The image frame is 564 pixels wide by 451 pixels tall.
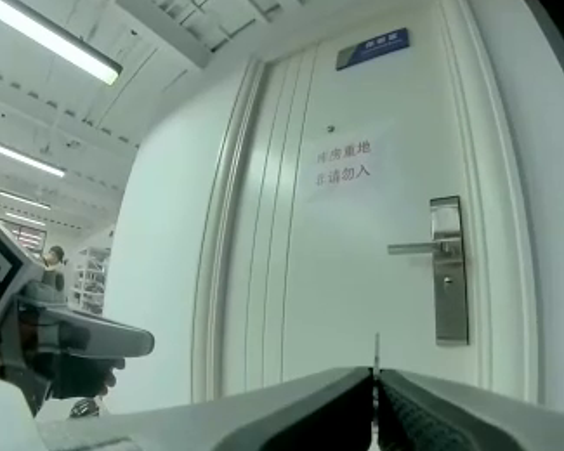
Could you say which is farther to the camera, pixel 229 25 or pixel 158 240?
pixel 229 25

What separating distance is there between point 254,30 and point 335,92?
3.817 ft

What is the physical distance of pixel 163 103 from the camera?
2334mm

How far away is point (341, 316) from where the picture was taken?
0.637m

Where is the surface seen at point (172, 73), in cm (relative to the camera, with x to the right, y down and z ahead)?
(-103.6, -130.8, 222.6)

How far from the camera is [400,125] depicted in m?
0.660

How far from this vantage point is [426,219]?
1.776 feet

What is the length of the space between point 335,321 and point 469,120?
0.613m

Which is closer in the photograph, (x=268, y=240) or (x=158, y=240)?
(x=268, y=240)

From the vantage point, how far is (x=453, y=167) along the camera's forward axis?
0.521m

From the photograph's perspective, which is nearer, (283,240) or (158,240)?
(283,240)

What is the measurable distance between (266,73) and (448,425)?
146.8cm

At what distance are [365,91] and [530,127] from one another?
540 mm

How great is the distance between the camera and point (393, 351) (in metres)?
0.517

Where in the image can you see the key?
(377,349)

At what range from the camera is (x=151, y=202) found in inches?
65.09

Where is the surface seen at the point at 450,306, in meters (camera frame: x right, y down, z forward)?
(0.335, 0.172, 0.446)

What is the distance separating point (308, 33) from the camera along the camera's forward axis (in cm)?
111.5
